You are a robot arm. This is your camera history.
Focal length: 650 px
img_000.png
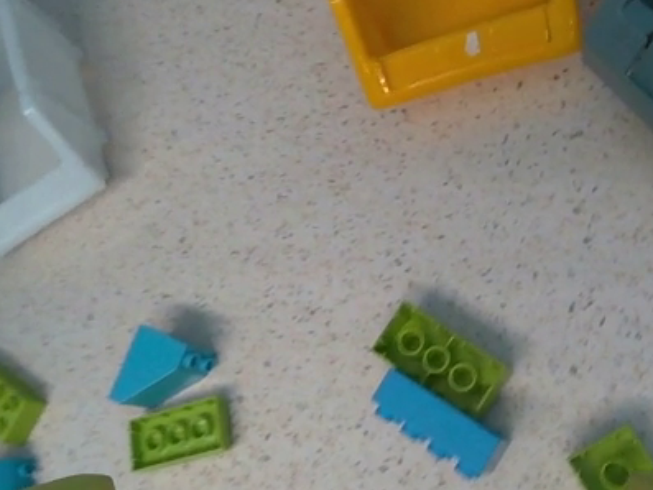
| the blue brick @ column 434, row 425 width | 2.2 centimeters |
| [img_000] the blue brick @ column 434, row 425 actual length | 6.5 centimeters |
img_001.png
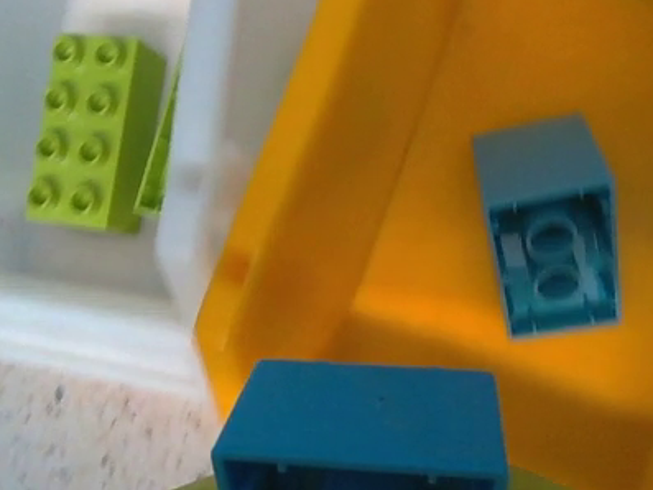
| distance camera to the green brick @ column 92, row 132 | 20.8 centimeters |
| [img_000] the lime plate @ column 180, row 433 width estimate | 3.0 centimeters |
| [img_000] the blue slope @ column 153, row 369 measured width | 4.1 centimeters |
